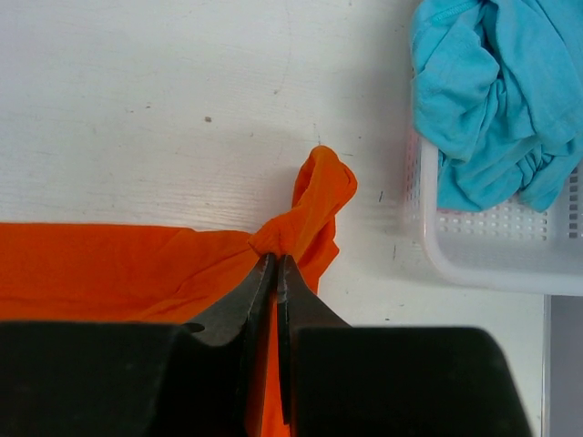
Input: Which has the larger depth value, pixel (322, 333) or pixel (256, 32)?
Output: pixel (256, 32)
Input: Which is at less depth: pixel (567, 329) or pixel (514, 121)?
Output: pixel (514, 121)
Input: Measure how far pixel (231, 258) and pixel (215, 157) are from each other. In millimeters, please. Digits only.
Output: 98
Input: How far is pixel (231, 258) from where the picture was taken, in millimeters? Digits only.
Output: 322
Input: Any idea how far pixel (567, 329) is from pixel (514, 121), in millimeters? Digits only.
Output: 279
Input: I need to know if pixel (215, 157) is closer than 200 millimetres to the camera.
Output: No.
